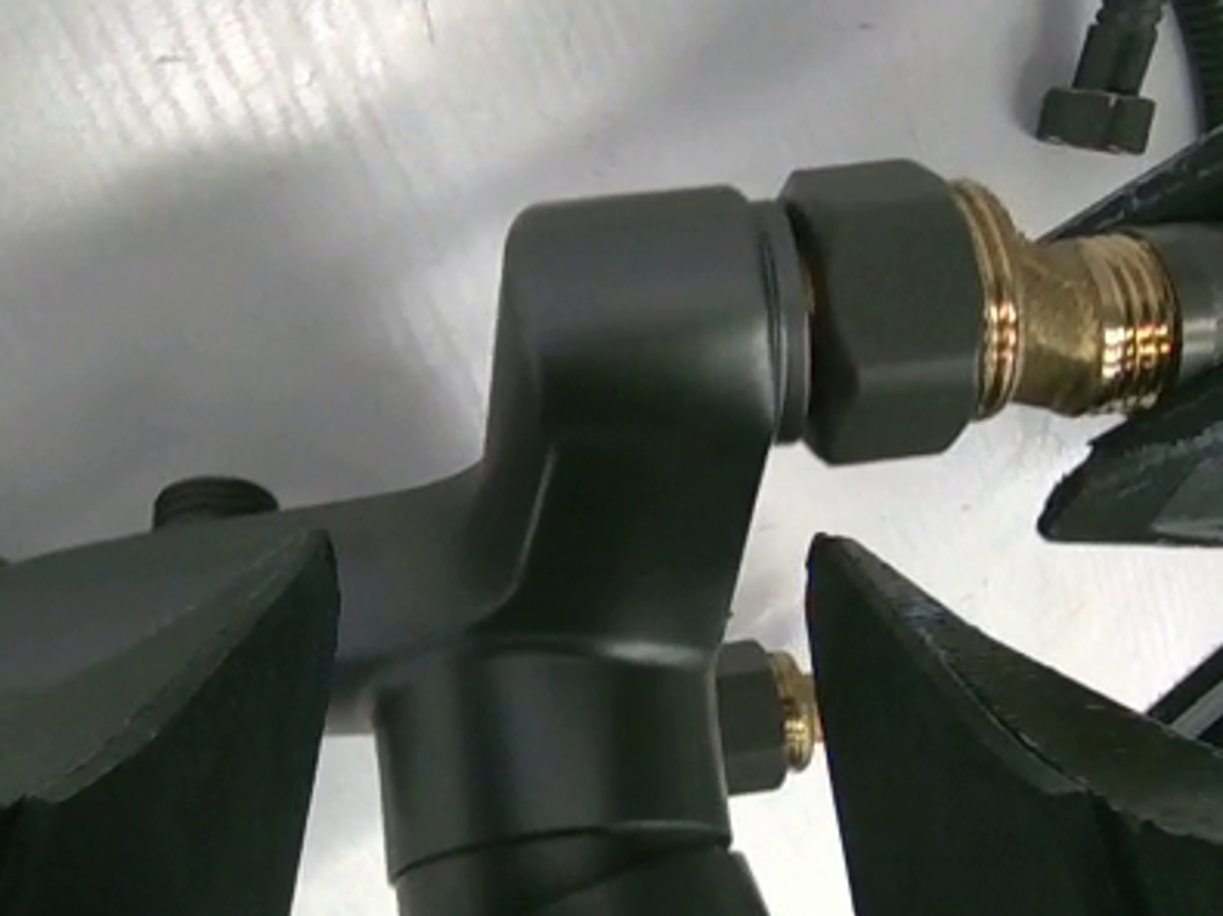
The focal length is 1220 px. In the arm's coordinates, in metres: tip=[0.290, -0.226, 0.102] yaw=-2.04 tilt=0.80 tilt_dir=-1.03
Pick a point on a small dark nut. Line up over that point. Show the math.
Small dark nut: at (1097, 116)
Spot straight below the gripper: (573, 564)
Error right in the image ≈ 0.170 m
Error up in the image ≈ 0.056 m
Image right, in the arm's axes = (cos(yaw), sin(yaw)) = (cos(-2.04), sin(-2.04)) = (-0.452, -0.892)
Image up, in the arm's axes = (-sin(yaw), cos(yaw)) = (0.892, -0.452)
Move = error right × image right + error up × image up = 0.170 × (-0.452, -0.892) + 0.056 × (0.892, -0.452) = (-0.027, -0.177) m
Goal = tip + move = (0.290, -0.226) + (-0.027, -0.177) = (0.263, -0.403) m
Length of the move = √((-0.027)² + (-0.177)²) = 0.179 m
Already lined up (within 0.02 m)? 0.179 ≥ 0.02, so no
